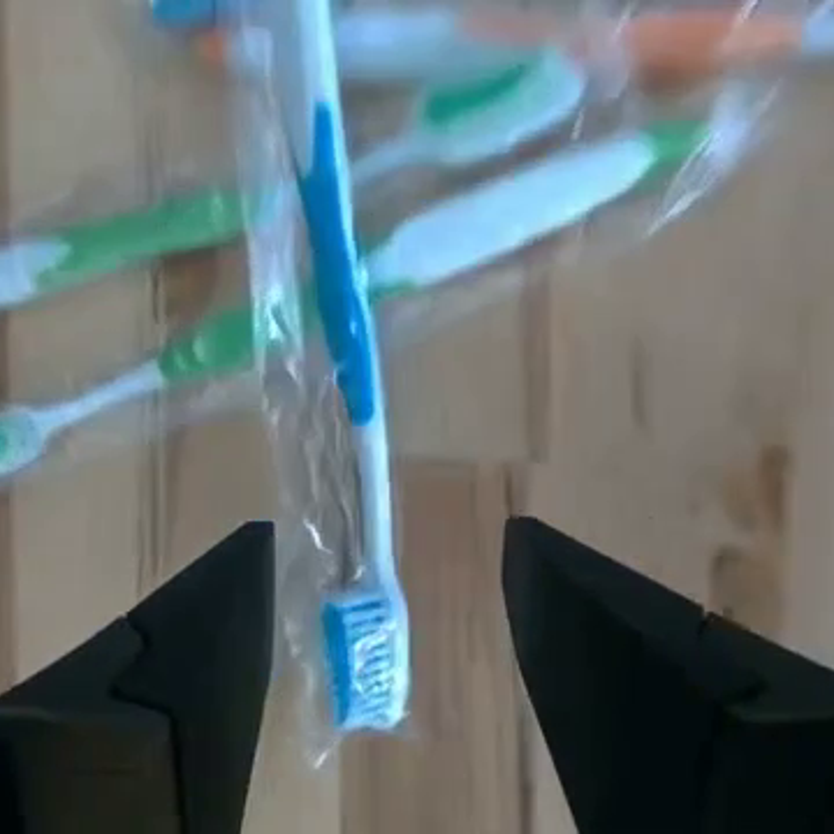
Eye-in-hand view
[request] in my own camera frame should I move up or down so I'm pointing straight at the blue toothbrush seen at x=364, y=612
Answer in a sentence.
[reply] I'd say down.
[request] Lateral shift needed to align the end effector with the blue toothbrush seen at x=364, y=612? Report lengths in millimetres. Tell me briefly.
[reply] Estimate: 4 millimetres to the left.
